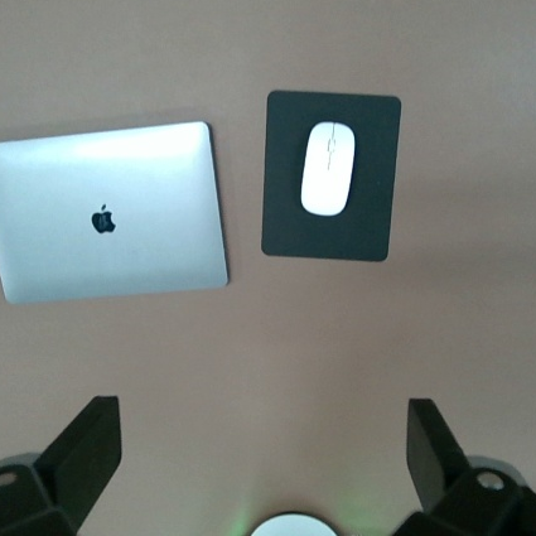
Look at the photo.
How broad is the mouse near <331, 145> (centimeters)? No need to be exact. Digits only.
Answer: 6
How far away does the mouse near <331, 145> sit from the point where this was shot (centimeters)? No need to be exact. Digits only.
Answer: 59
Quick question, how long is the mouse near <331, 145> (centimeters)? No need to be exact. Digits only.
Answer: 11
